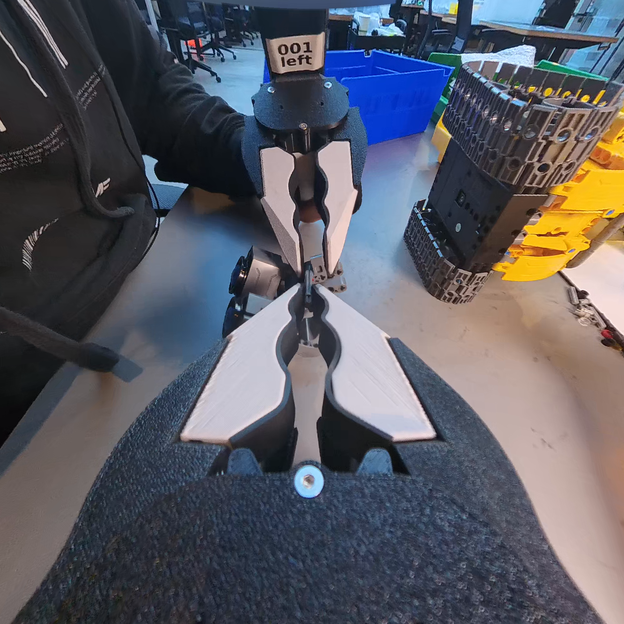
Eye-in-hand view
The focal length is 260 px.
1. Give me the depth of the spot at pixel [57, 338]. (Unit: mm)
Approximately 163 millimeters
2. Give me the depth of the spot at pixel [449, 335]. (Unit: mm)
Approximately 222 millimeters
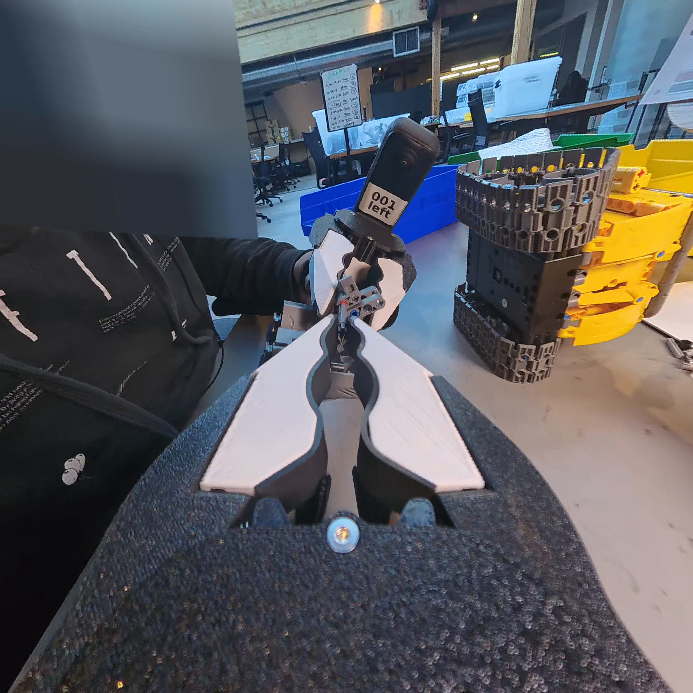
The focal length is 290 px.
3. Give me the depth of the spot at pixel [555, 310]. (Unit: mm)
Approximately 201 millimeters
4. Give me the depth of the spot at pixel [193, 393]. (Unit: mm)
Approximately 290 millimeters
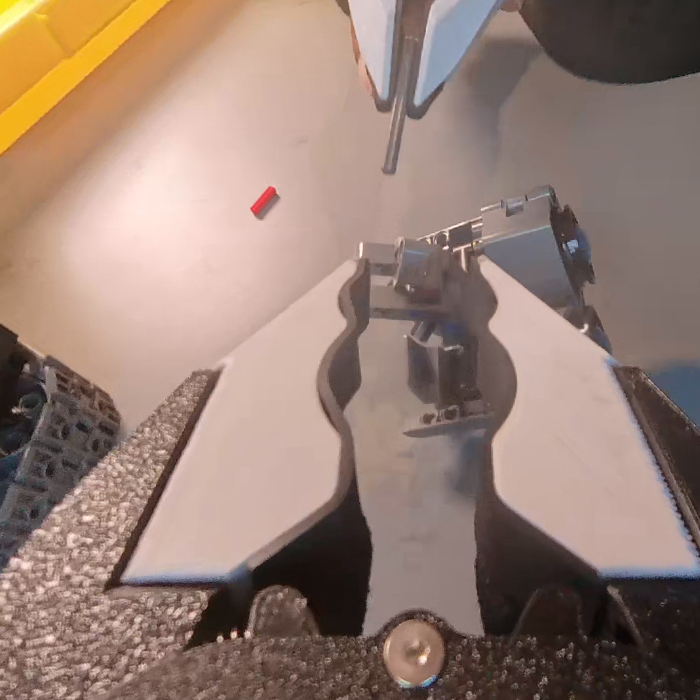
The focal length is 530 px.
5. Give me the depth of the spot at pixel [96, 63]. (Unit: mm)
Approximately 323 millimeters
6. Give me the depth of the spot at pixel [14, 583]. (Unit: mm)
Approximately 70 millimeters
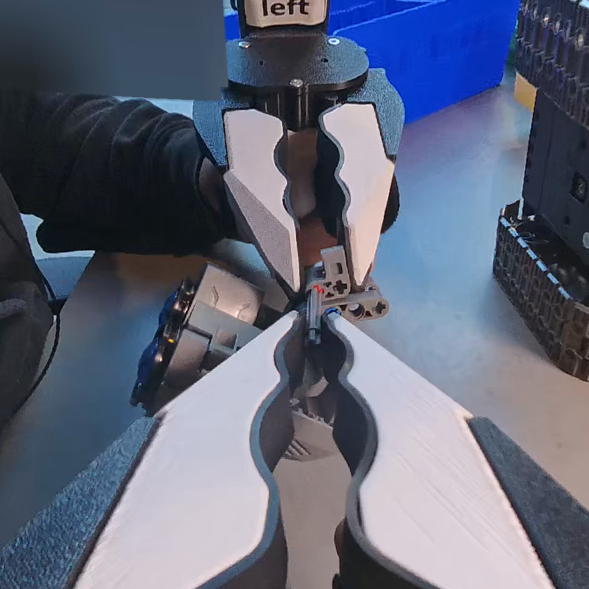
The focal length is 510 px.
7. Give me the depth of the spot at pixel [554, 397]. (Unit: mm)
Approximately 226 millimeters
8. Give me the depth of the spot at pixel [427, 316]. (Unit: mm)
Approximately 291 millimeters
